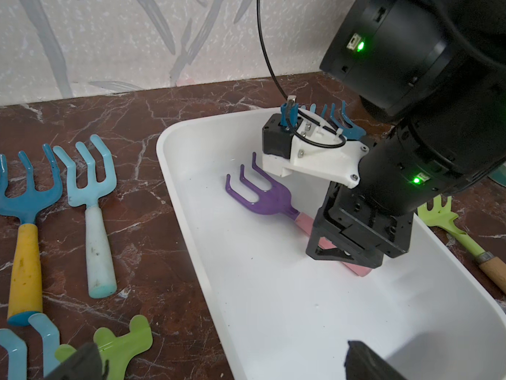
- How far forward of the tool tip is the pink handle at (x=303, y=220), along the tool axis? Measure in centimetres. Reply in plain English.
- Still 21.6 cm.
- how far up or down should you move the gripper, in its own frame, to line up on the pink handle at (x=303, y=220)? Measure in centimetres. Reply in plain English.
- Move the gripper 6.0 cm down.
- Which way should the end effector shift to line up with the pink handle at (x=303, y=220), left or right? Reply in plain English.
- Looks like right.
